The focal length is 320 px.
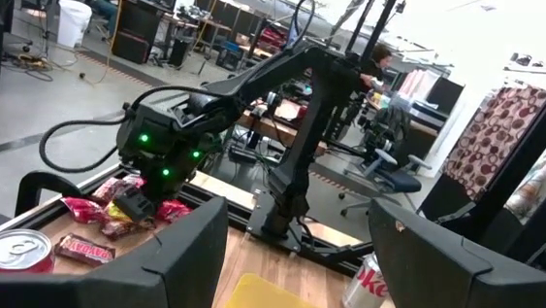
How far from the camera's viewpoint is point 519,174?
1.912 ft

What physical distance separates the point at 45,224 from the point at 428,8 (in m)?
5.29

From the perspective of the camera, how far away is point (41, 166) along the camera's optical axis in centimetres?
203.8

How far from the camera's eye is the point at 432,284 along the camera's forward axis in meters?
0.07

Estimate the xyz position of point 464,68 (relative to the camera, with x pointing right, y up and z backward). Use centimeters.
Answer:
(268.4, 119.8, -439.4)

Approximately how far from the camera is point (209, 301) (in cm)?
8.6

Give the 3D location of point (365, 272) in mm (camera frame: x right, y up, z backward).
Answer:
(168, -216, -567)

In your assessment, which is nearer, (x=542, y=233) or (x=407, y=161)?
(x=542, y=233)

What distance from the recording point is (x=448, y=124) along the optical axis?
4.07m

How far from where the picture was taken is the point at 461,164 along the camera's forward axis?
3.49 m

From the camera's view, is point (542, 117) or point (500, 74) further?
point (500, 74)

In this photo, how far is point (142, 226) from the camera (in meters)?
0.58

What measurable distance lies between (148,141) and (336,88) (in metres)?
0.33

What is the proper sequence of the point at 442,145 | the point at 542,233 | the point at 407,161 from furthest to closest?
the point at 442,145, the point at 407,161, the point at 542,233

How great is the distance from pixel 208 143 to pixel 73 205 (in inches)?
10.43

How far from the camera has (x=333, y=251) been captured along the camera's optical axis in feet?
2.32

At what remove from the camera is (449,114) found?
404.5cm

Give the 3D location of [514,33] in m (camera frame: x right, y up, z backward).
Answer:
(3.087, 1.537, -3.994)

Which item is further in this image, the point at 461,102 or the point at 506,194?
the point at 461,102

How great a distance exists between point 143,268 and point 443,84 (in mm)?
4674

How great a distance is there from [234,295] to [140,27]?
18.335 feet

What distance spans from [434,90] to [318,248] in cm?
403.8

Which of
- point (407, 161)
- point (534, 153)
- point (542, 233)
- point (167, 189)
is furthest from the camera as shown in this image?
point (407, 161)
